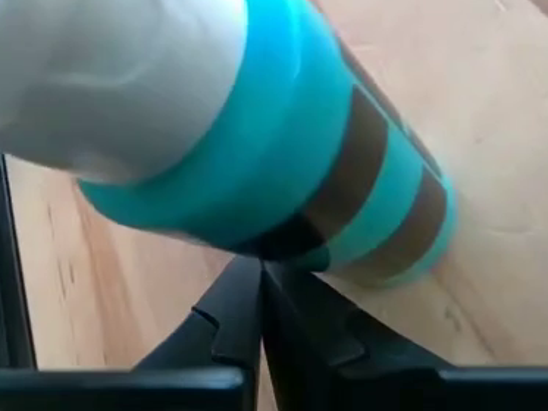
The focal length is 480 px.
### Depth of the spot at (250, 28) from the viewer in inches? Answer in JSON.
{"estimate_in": 1.7}

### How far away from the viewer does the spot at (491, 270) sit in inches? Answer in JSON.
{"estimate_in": 4.0}

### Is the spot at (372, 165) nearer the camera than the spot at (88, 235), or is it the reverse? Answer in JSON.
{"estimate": "spot at (372, 165)"}

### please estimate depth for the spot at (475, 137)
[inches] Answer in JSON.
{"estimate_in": 4.2}

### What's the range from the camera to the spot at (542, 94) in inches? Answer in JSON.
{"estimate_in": 4.1}

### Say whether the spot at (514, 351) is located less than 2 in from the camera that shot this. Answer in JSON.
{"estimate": false}

